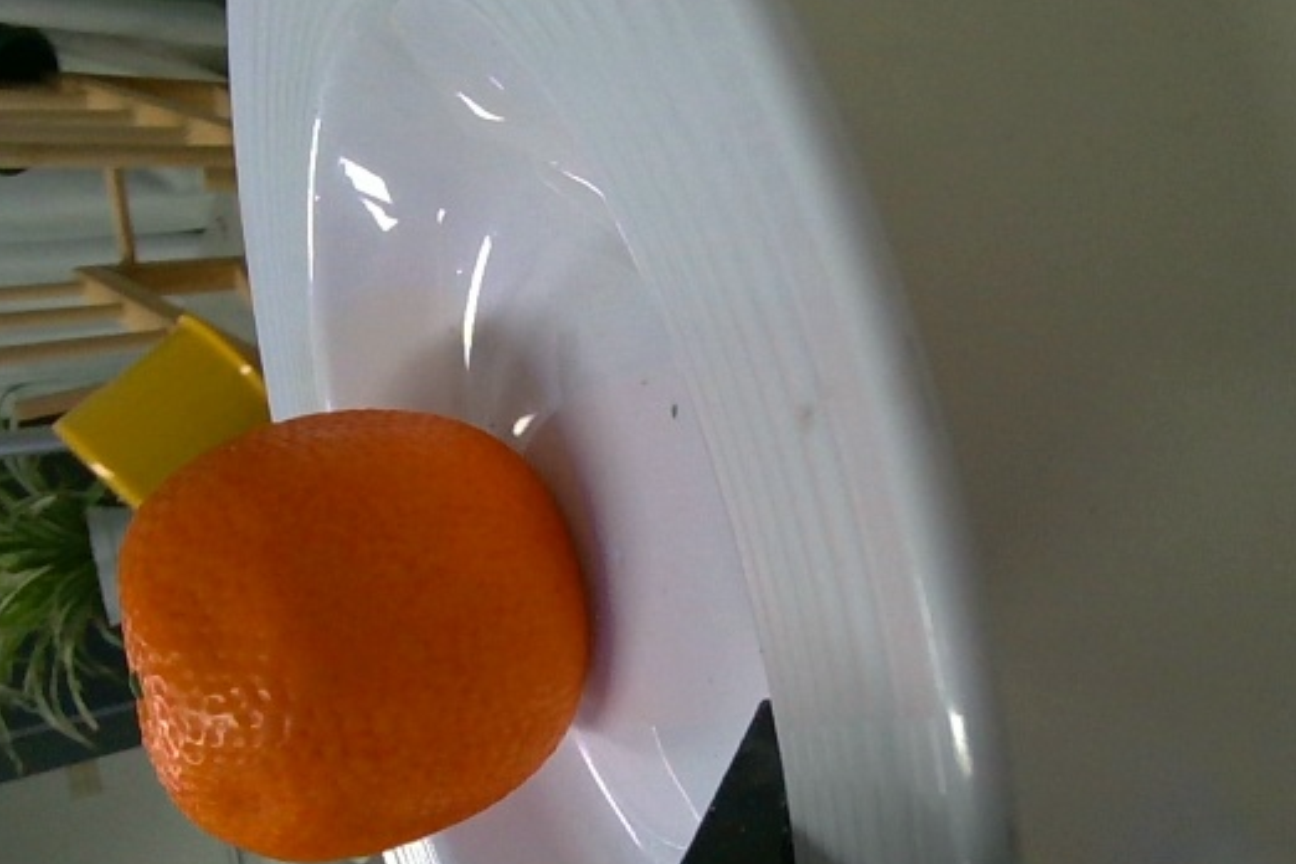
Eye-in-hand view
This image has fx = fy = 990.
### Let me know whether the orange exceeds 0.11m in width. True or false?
False.

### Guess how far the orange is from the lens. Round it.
I'd estimate 0.13m.

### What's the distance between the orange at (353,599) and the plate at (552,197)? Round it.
That's roughly 0.06m.

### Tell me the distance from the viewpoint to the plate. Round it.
The camera is 0.13m from the plate.

